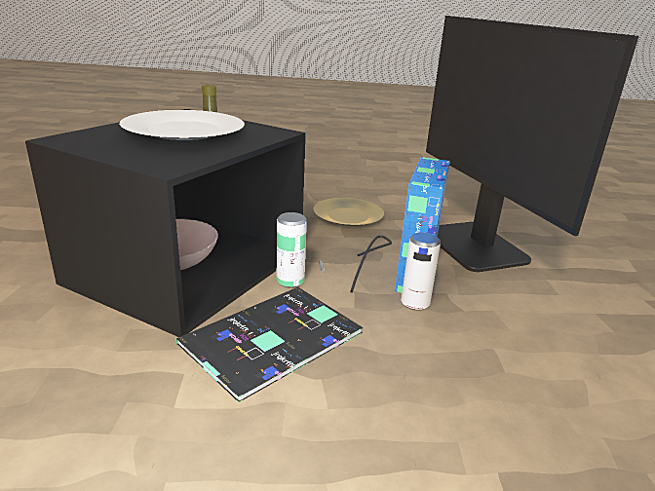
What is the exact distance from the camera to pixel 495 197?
1.06 m

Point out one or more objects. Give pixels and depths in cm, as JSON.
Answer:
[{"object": "monitor", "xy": [522, 124], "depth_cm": 94.4}, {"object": "plate", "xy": [181, 124], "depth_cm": 93.5}, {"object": "can", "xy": [420, 270], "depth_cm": 84.8}]

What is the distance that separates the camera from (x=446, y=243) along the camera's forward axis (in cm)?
112.5

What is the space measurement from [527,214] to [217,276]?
86.0 centimetres

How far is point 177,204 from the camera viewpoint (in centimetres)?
112.1

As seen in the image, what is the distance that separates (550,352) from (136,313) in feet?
2.21

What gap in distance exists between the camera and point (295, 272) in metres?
0.92

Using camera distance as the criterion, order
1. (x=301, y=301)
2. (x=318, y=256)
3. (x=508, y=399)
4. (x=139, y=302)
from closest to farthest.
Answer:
(x=508, y=399) < (x=139, y=302) < (x=301, y=301) < (x=318, y=256)

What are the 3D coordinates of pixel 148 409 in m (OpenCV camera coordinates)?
(-0.229, 0.211, 0.652)

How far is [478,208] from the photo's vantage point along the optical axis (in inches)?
44.13

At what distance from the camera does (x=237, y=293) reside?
89.0cm

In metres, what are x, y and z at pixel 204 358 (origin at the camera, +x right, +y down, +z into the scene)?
(-0.178, 0.164, 0.729)

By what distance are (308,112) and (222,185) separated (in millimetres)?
1365

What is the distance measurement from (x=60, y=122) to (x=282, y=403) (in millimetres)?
1699

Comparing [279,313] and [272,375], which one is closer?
[272,375]

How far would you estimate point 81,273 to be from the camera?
85.5cm

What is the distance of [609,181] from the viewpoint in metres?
1.65

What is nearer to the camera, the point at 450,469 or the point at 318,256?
the point at 450,469
